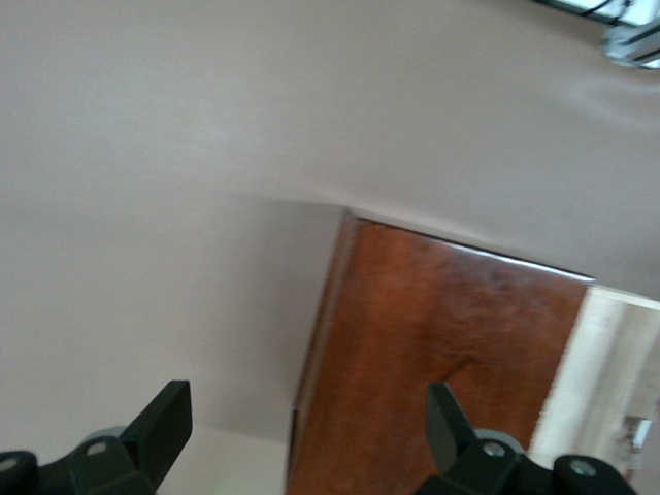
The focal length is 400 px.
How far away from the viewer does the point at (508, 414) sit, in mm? 439mm or so.
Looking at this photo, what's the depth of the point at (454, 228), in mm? The camera is 616mm from the point at (454, 228).
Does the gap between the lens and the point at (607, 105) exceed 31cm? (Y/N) Y
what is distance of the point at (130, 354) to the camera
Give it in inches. 24.9in.
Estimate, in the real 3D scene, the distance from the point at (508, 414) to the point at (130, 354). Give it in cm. Estimated: 55.2cm.
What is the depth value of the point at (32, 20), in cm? Around 55.1cm.
